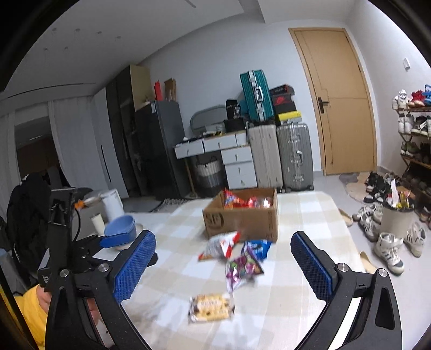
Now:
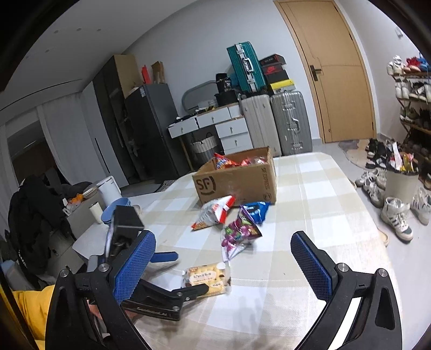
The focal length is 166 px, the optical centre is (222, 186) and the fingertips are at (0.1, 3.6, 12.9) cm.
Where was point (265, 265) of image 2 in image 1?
[264, 298]
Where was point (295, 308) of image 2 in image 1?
[288, 334]
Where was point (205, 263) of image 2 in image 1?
[211, 292]
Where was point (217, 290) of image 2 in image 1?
[222, 317]
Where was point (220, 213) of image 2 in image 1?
[226, 248]
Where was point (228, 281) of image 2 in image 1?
[232, 309]
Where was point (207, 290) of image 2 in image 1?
[213, 316]
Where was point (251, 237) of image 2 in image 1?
[254, 274]
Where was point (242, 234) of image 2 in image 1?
[247, 271]
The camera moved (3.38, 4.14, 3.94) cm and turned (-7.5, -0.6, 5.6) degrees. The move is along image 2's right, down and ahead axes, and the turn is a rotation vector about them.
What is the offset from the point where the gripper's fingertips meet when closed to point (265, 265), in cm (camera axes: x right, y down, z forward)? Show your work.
Same point in image 1: (264, 298)
Lens distortion: too large to triangulate
Estimated depth ≈ 26.8 cm
Right of the camera ≈ 7.8 cm
Down from the camera ≈ 14.3 cm
Offset = (right, down, depth) − fingertips = (7.8, 14.3, 26.8) − (0.1, 3.6, 12.9) = (7.7, 10.7, 13.9) cm
Between the fingers? no
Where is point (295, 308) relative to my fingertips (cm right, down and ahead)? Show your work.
Same point in image 1: (288, 334)
Lens distortion: too large to triangulate
Estimated depth ≈ 17.6 cm
Right of the camera ≈ 10.7 cm
Down from the camera ≈ 17.9 cm
Offset = (right, down, depth) − fingertips = (10.7, 17.9, 17.6) − (0.1, 3.6, 12.9) = (10.6, 14.3, 4.7) cm
Between the fingers? no
